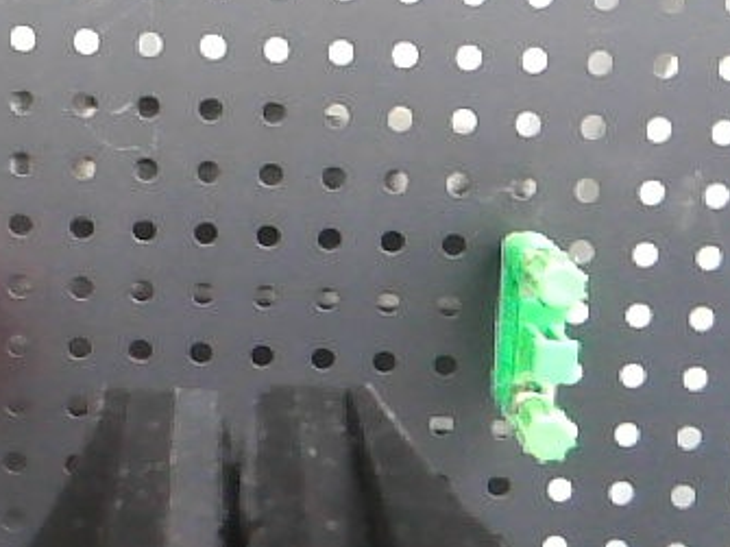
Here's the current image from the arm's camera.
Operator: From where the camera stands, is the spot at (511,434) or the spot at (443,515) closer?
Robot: The spot at (443,515)
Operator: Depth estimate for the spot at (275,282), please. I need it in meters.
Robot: 0.285m
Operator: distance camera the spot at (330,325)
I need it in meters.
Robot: 0.289m
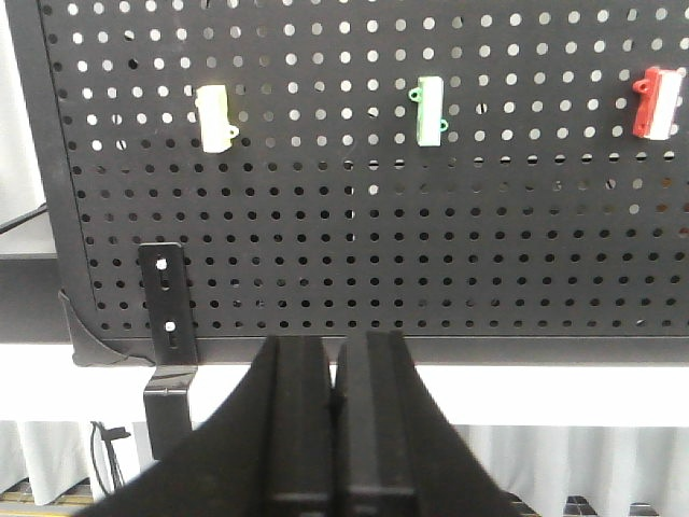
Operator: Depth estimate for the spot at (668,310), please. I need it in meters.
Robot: 0.351m
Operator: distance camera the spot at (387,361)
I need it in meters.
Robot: 0.098m
